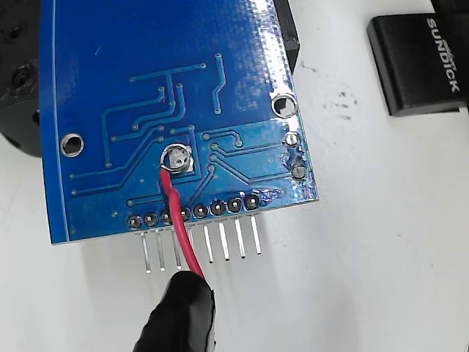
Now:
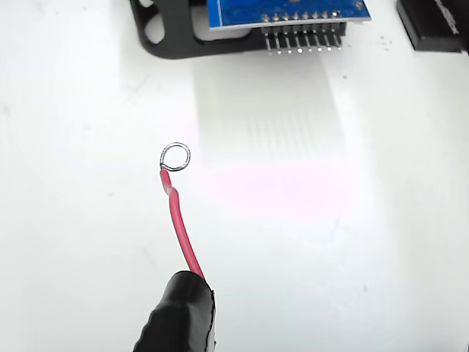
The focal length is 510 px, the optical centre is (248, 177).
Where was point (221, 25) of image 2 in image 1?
[68, 238]
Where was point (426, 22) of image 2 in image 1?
[412, 72]
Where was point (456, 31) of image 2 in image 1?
[456, 87]
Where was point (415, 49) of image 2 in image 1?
[391, 115]
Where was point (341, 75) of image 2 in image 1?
hidden
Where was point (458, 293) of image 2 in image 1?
out of view
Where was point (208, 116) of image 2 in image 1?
[97, 258]
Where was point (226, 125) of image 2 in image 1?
[120, 271]
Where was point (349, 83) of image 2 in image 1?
hidden
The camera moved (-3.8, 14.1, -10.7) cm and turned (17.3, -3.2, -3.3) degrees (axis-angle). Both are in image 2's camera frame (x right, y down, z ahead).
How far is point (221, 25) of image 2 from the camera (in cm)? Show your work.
In image 1: (68, 238)
Lens distortion: too large to triangulate
Estimated depth: about 25.2 cm
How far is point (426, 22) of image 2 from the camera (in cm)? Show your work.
In image 1: (412, 72)
Lens distortion: too large to triangulate
Estimated depth: about 34.1 cm
